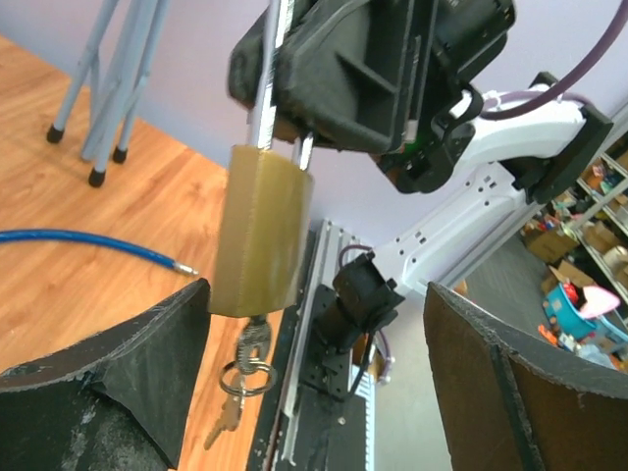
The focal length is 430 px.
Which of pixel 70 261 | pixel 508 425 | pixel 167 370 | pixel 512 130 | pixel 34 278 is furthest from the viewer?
pixel 70 261

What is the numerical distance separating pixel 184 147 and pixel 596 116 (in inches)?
25.28

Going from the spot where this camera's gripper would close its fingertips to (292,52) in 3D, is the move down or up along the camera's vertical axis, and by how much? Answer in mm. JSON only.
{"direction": "up", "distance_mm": 65}

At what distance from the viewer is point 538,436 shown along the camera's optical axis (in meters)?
0.070

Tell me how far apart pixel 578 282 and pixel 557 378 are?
4546mm

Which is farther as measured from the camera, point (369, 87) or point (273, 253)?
point (369, 87)

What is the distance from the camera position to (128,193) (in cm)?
61.6

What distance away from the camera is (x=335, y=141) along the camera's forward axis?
0.164 m

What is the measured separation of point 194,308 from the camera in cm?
12.7

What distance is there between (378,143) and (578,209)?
5.420m

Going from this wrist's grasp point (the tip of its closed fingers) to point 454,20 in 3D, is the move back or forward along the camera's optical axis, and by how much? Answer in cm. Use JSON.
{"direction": "forward", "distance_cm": 9.2}

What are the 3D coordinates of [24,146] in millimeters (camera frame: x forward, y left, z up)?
(571, 389, 119)

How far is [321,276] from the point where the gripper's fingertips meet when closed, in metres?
0.591

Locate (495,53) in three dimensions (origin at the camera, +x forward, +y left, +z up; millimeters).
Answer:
(285, -123, 124)

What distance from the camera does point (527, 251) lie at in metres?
4.730

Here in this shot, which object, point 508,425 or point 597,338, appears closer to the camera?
point 508,425

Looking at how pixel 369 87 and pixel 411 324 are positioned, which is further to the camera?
pixel 411 324

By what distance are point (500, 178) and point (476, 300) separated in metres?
2.804

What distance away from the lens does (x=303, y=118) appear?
128 millimetres

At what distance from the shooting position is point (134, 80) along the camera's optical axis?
538 mm

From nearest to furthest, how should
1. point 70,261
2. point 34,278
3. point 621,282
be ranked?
point 34,278 < point 70,261 < point 621,282

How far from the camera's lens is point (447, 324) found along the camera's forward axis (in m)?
0.118

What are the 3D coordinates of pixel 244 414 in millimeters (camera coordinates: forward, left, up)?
(470, 77, -199)

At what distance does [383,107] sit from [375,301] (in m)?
0.388

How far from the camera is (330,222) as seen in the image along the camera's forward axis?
891 millimetres

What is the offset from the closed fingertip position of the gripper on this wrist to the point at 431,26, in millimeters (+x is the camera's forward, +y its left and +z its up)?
(35, -50, 110)

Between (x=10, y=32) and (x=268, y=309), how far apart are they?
904 millimetres
